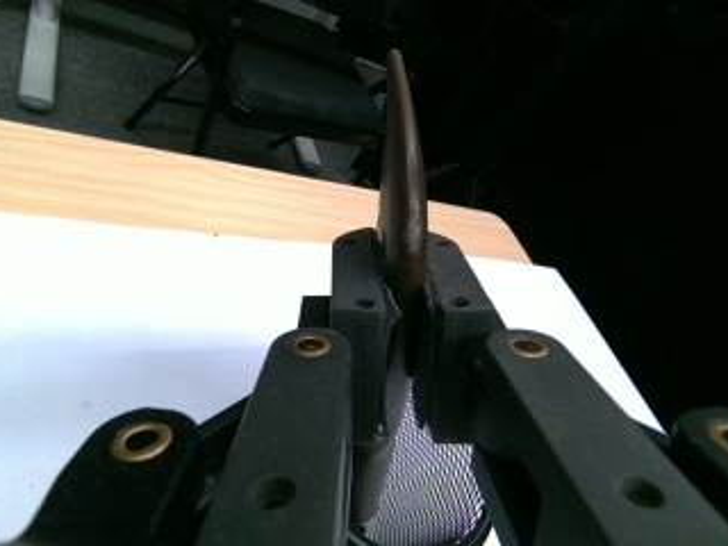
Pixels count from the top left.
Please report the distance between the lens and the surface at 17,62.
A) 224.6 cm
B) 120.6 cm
B) 120.6 cm
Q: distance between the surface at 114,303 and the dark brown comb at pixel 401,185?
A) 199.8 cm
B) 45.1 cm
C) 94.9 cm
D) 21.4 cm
D) 21.4 cm
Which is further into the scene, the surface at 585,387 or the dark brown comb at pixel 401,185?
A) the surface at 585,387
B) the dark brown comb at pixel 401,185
B) the dark brown comb at pixel 401,185
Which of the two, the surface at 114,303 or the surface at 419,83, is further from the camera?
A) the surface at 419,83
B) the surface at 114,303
A) the surface at 419,83
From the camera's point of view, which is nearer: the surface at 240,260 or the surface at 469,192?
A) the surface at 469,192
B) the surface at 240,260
B) the surface at 240,260
